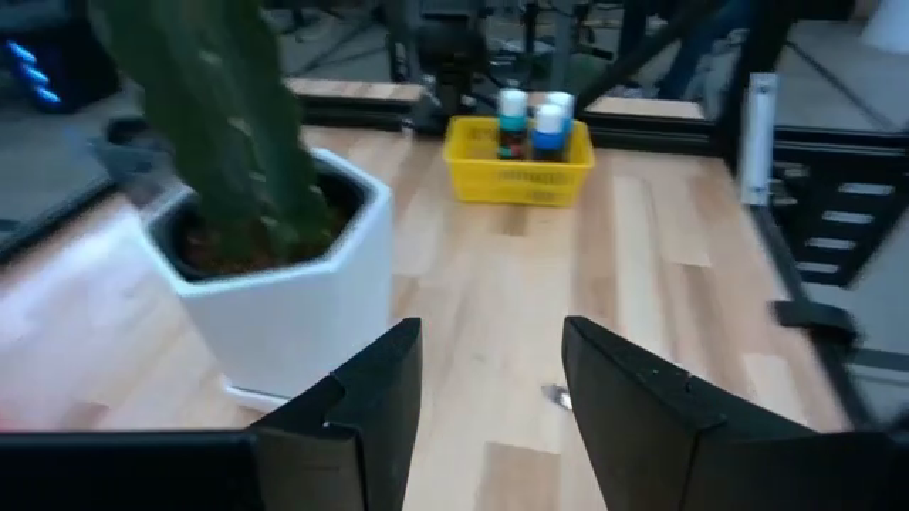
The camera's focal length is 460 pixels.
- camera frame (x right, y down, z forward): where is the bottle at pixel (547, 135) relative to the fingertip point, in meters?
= 0.082, -0.147, 0.361
